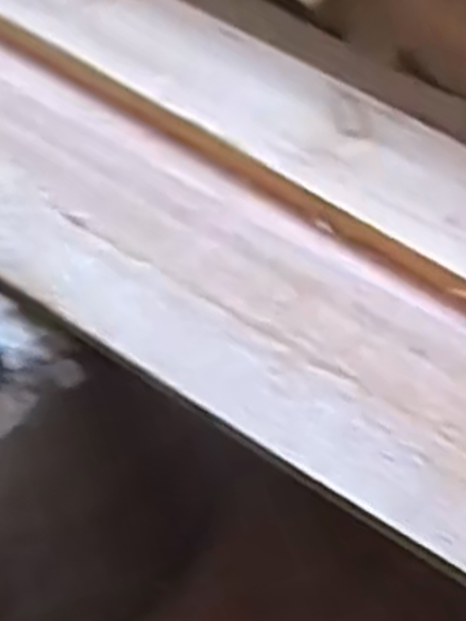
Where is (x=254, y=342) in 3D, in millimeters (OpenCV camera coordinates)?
(19, 29, 924)

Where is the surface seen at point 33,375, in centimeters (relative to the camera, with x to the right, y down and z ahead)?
(-17.7, 5.8, 94.5)

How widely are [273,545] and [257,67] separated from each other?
68.7cm

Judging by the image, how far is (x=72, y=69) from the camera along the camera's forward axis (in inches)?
46.50

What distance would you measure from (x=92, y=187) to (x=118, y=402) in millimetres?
467

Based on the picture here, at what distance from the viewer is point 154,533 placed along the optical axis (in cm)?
148.5

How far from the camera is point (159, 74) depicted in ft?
3.898

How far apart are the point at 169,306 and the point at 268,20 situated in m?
0.512

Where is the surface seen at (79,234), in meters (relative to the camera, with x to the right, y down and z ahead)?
(-0.146, -0.070, 1.023)

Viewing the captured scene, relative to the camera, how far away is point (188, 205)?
1.029 m

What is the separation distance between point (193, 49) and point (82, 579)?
71.1 cm

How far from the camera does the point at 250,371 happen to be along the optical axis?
0.908 m

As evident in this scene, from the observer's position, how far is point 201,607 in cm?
149.8

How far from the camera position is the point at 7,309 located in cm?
95.9

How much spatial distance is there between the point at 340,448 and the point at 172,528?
687mm

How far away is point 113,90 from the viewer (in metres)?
1.151

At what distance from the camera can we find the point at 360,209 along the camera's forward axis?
3.533ft
